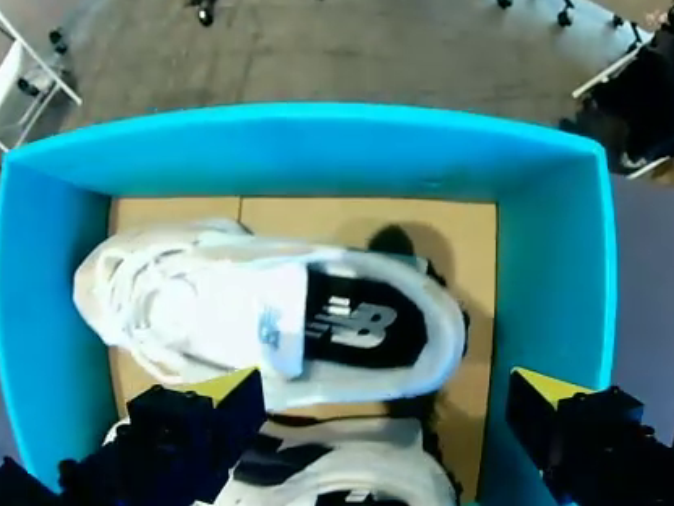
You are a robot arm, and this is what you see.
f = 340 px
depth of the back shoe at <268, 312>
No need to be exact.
7 in
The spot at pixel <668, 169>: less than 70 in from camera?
yep
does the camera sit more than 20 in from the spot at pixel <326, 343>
nope
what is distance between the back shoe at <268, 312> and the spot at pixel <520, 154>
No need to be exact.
6 in
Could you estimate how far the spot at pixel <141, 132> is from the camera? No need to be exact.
6 in
